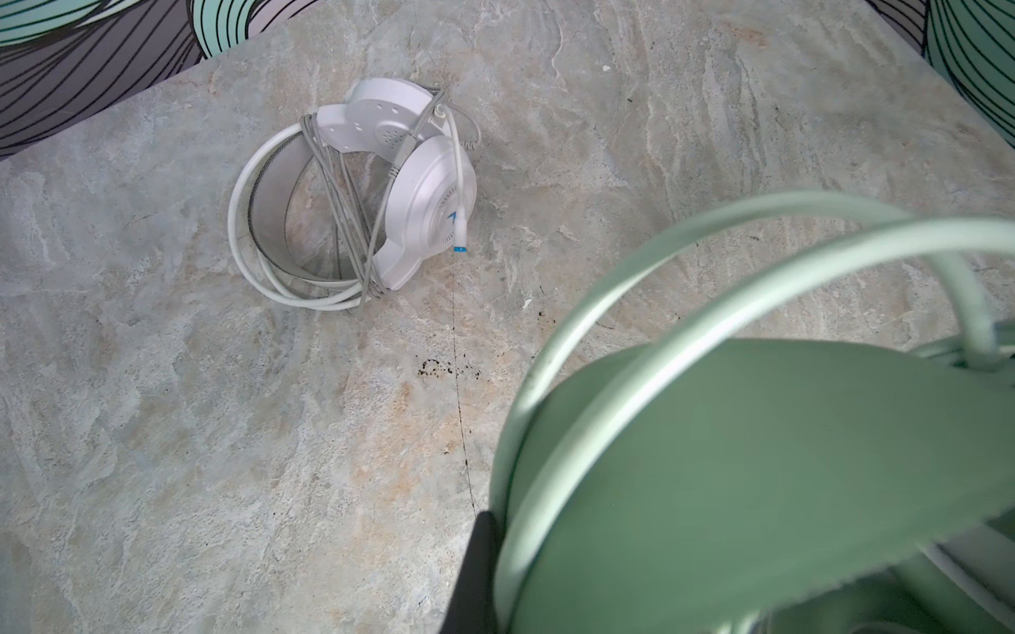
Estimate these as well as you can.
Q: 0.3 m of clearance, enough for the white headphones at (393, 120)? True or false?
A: True.
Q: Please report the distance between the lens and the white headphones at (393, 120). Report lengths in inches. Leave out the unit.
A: 11.6
